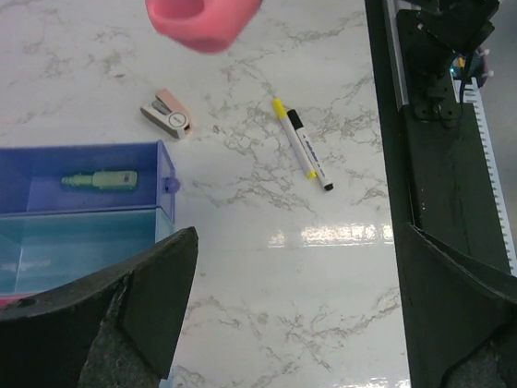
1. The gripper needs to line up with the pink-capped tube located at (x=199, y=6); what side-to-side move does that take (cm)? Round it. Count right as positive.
-4
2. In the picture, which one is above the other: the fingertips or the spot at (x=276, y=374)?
the fingertips
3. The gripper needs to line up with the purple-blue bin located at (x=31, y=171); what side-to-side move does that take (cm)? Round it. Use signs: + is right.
-31
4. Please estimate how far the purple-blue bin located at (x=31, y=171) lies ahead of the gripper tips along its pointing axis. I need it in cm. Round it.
20
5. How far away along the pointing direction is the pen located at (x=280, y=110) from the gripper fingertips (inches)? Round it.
12
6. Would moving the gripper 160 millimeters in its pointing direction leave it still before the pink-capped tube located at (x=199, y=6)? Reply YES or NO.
NO
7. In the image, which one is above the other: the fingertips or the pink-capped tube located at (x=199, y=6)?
the pink-capped tube located at (x=199, y=6)
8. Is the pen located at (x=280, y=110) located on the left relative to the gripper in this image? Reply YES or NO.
YES
